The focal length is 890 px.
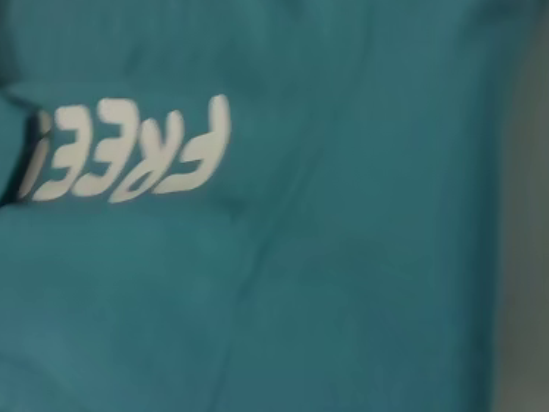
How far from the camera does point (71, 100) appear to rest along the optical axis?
47.7 cm

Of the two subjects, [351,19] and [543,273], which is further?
[351,19]

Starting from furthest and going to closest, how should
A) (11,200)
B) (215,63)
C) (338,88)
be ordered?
(11,200), (215,63), (338,88)

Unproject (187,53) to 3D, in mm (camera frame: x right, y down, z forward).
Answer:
(-41, -72, 419)

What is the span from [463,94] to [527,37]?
1.09 inches

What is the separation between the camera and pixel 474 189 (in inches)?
11.35

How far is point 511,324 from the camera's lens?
285mm

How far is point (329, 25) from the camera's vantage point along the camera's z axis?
358 mm

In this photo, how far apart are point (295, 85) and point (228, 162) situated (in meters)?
0.044

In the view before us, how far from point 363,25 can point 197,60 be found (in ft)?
0.315

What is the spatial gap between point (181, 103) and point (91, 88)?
0.264 feet

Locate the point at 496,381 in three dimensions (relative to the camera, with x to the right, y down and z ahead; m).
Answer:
(0.070, 0.055, 0.285)

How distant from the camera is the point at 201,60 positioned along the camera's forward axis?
409mm

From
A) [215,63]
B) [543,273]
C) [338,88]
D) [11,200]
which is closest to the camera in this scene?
[543,273]

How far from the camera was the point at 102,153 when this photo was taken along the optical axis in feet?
1.451

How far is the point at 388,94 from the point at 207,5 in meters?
0.128

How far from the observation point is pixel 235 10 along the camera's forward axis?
39.8 cm

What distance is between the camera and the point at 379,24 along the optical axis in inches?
13.30

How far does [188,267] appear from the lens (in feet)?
1.190

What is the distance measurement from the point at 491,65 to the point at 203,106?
14.5cm

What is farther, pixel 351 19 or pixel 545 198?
pixel 351 19

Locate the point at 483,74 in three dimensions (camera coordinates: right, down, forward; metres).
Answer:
(0.069, -0.044, 0.297)

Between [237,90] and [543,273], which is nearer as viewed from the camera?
[543,273]
